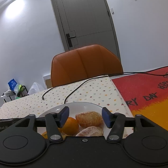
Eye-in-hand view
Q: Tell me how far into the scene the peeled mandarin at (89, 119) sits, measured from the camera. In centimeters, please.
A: 20.1 centimeters
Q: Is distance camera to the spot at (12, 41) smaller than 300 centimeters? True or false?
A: True
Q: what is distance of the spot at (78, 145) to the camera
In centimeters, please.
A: 5.0 centimeters
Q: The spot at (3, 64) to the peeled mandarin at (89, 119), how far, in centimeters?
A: 227.6 centimeters
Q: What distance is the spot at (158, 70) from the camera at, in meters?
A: 0.370 meters
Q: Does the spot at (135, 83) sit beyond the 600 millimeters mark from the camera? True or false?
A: False
